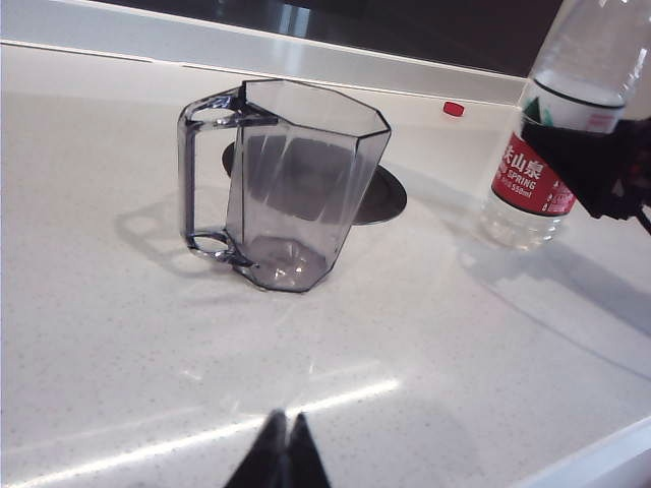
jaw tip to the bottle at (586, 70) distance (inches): 13.5
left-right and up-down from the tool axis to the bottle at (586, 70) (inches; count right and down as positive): (7.3, -1.1)
